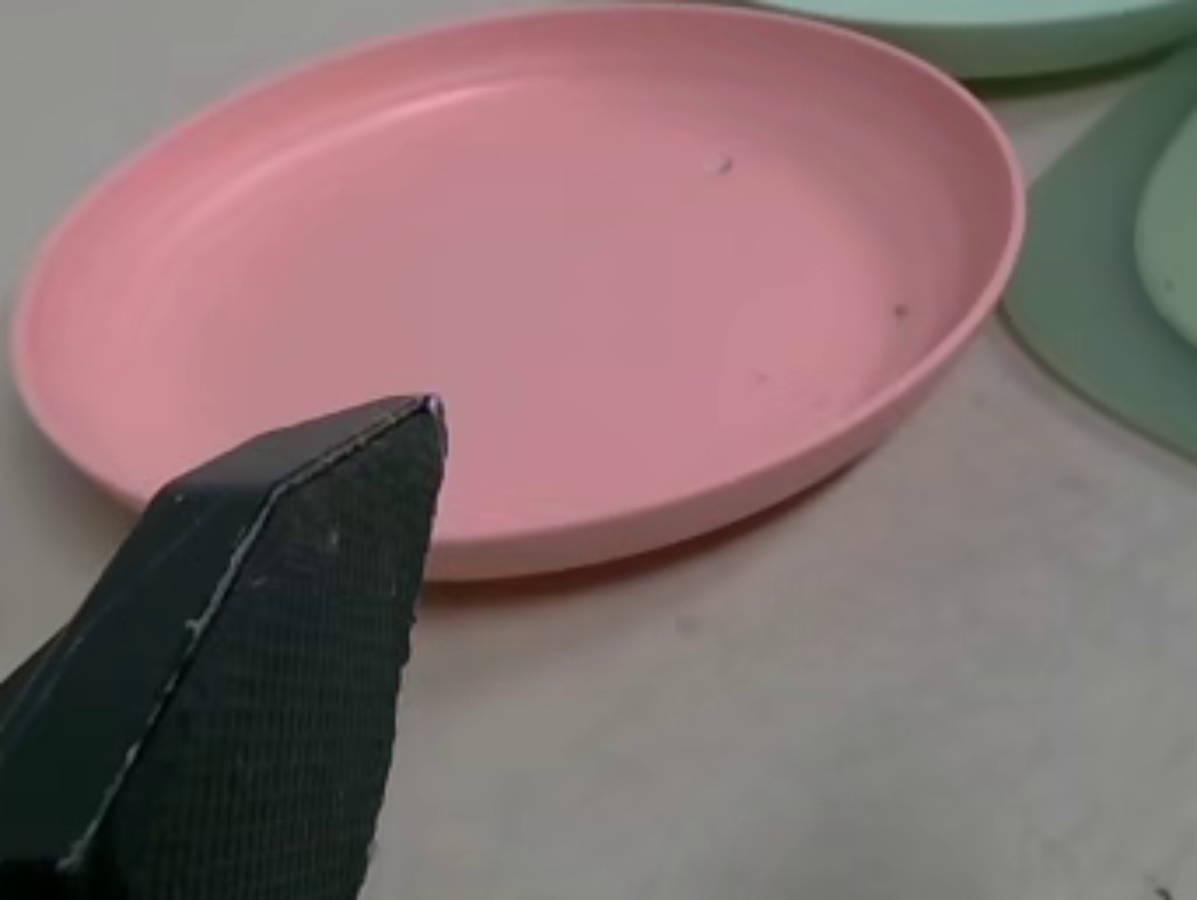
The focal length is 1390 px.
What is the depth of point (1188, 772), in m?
0.181
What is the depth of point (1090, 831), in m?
0.175
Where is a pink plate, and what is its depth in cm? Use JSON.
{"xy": [684, 246], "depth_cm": 28.8}
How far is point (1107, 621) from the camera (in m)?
0.204
